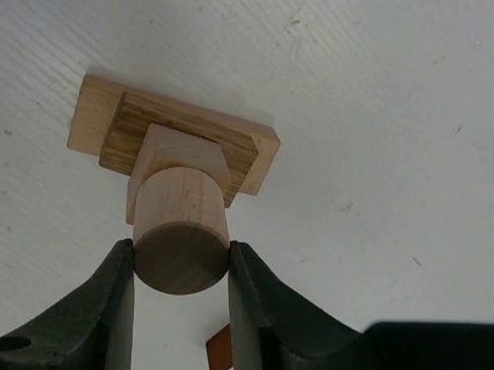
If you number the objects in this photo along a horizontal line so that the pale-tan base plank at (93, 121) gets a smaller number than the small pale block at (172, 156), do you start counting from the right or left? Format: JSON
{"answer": "left"}
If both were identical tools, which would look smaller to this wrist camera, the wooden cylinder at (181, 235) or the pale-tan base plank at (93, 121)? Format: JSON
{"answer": "the pale-tan base plank"}
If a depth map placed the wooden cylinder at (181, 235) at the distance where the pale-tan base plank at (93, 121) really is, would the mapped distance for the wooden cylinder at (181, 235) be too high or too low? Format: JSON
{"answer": "too high"}
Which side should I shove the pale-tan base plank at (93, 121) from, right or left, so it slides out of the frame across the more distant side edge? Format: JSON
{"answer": "left"}
